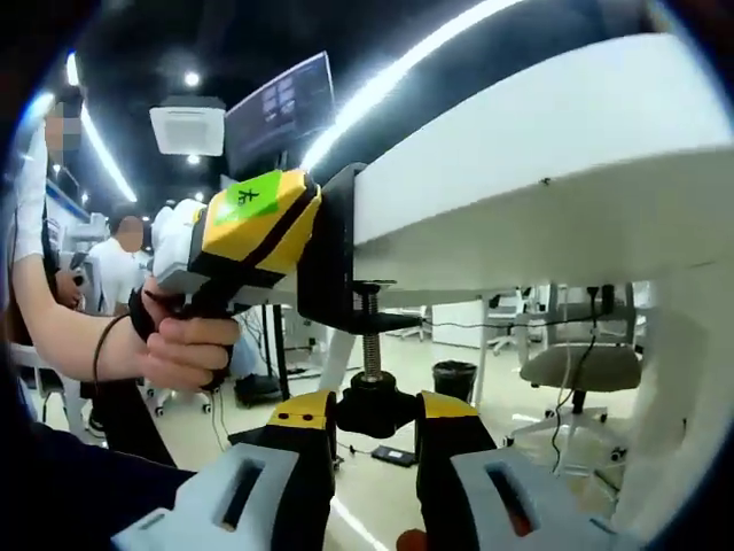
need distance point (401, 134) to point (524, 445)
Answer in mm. around 3492 millimetres
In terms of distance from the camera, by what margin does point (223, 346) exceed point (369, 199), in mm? around 72 millimetres
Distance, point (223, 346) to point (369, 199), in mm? around 147 millimetres
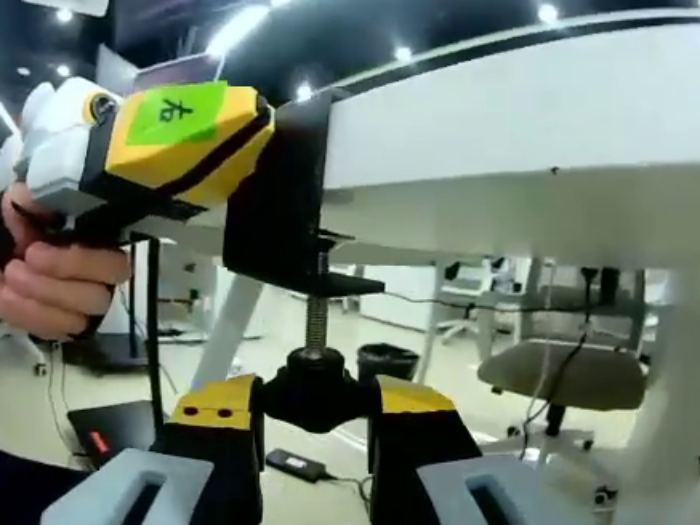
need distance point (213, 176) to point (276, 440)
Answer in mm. around 1198 millimetres
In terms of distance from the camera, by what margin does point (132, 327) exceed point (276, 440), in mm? around 334 millimetres
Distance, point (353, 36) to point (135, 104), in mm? around 3536 millimetres
